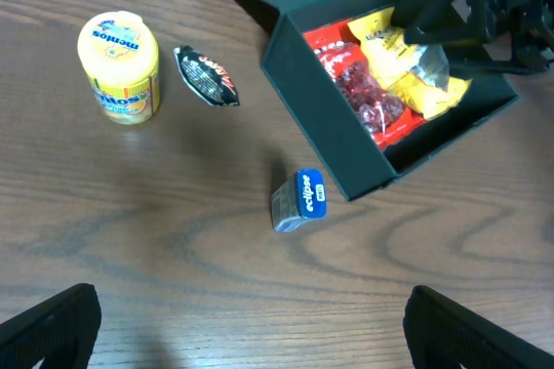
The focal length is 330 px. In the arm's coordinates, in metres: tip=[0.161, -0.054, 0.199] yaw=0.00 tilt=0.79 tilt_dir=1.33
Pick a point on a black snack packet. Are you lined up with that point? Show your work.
Black snack packet: at (207, 78)
Going straight down, the gripper lands at: (189, 293)
Error right in the image ~ 0.003 m
Error up in the image ~ 0.205 m
Image right, in the arm's axes = (cos(yaw), sin(yaw)) = (cos(0.00), sin(0.00)) = (1.000, 0.000)
Image up, in the arm's axes = (-sin(yaw), cos(yaw)) = (0.000, 1.000)
Move = error right * image right + error up * image up = 0.003 * (1.000, 0.000) + 0.205 * (0.000, 1.000) = (0.003, 0.205) m
New position = tip + move = (0.161, -0.054) + (0.003, 0.205) = (0.164, 0.151) m
Length of the move = sqrt(0.003**2 + 0.205**2) = 0.205 m
Lined up (within 0.02 m)? 0.205 >= 0.02, so no
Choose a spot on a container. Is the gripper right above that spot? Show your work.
Container: at (118, 46)
Going straight down, the gripper lands at: (189, 293)
Error right in the image ~ -0.069 m
Error up in the image ~ 0.168 m
Image right, in the arm's axes = (cos(yaw), sin(yaw)) = (cos(0.00), sin(0.00)) = (1.000, 0.000)
Image up, in the arm's axes = (-sin(yaw), cos(yaw)) = (0.000, 1.000)
Move = error right * image right + error up * image up = -0.069 * (1.000, 0.000) + 0.168 * (0.000, 1.000) = (-0.069, 0.168) m
New position = tip + move = (0.161, -0.054) + (-0.069, 0.168) = (0.092, 0.114) m
Length of the move = sqrt((-0.069)**2 + 0.168**2) = 0.182 m
Lined up (within 0.02 m)? 0.182 >= 0.02, so no
